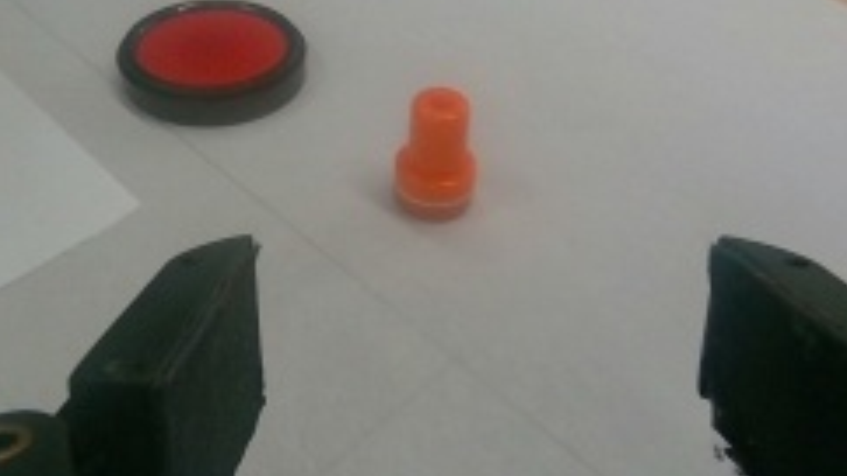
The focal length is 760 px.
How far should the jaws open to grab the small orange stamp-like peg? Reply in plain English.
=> I'd put it at 2.4 cm.
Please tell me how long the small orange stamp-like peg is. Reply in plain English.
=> I'd guess 4.0 cm.
